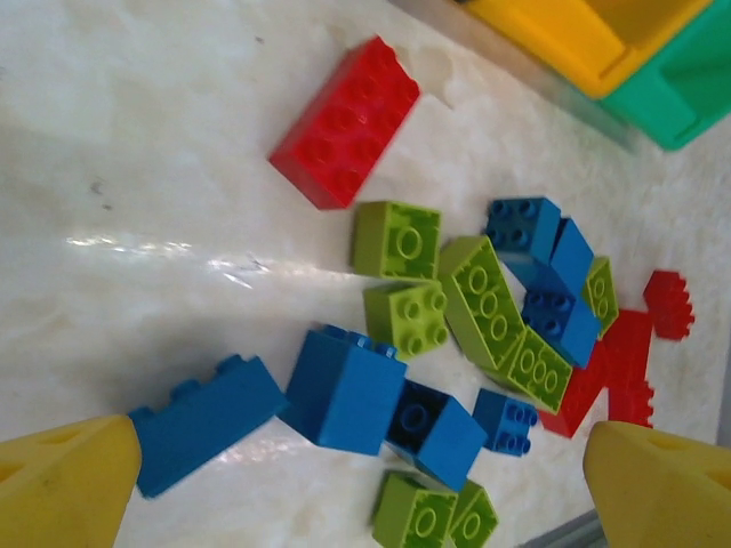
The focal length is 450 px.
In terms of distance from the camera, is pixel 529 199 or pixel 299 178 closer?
pixel 299 178

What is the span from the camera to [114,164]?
141 mm

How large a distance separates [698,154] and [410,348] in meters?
0.437

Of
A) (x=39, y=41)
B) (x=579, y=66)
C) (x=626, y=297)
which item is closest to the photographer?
(x=39, y=41)

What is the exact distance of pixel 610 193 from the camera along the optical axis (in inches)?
13.48

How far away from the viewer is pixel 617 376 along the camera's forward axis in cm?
34.3

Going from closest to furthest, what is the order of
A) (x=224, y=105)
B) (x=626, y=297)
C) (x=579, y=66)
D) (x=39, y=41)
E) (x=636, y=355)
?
(x=39, y=41), (x=224, y=105), (x=579, y=66), (x=636, y=355), (x=626, y=297)

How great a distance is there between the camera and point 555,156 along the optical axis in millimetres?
291

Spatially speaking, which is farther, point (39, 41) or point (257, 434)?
point (257, 434)

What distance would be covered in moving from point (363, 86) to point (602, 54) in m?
0.149

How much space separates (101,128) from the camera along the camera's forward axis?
0.452ft

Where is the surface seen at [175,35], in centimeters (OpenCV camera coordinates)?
(-6.1, -8.0, 14.8)

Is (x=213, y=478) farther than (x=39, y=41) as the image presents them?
Yes

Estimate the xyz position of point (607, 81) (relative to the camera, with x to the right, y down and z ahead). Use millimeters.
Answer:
(140, -110, 249)

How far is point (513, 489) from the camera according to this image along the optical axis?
0.966 feet

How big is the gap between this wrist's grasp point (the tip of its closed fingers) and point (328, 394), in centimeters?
7.3

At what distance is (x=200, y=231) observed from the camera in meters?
0.159

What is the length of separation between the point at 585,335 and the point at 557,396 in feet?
0.136

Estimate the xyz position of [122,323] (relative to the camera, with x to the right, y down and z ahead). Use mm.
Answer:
(-77, 15, 146)

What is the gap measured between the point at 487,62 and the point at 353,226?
127 mm

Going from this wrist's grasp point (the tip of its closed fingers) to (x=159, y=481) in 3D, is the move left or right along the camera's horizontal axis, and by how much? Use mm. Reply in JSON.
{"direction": "left", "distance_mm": 56}

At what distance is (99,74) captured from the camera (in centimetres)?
13.6

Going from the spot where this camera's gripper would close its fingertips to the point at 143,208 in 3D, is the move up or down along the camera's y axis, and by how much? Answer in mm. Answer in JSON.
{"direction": "up", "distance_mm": 57}

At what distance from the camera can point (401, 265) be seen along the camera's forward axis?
19.3cm

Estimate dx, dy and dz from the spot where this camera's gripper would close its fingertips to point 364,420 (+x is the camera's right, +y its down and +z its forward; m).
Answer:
(0.002, 0.020, 0.078)

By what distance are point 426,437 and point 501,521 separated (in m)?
0.144

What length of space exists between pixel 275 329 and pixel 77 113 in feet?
0.324
